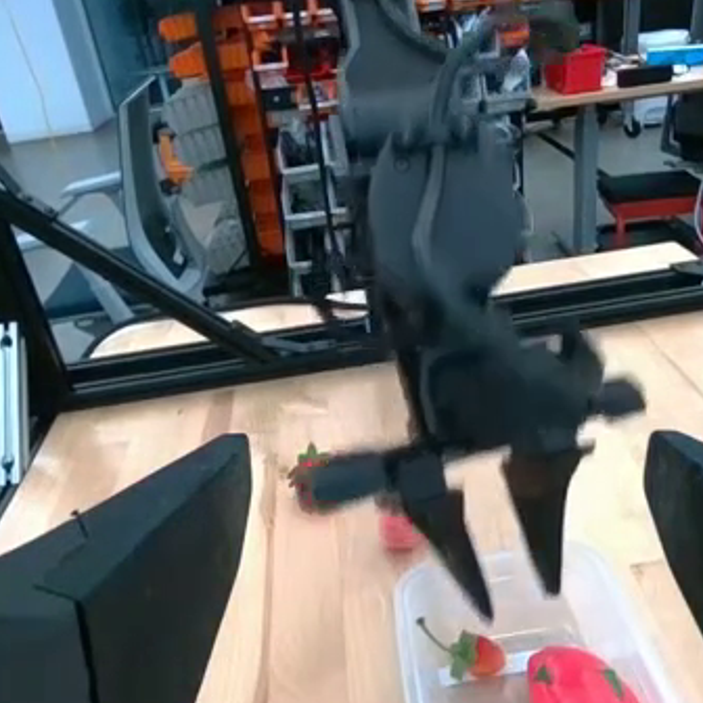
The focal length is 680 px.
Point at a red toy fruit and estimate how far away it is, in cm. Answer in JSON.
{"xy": [576, 687], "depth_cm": 31.8}
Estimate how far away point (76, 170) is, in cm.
456.6
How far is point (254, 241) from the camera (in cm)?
265.1
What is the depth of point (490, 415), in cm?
28.8
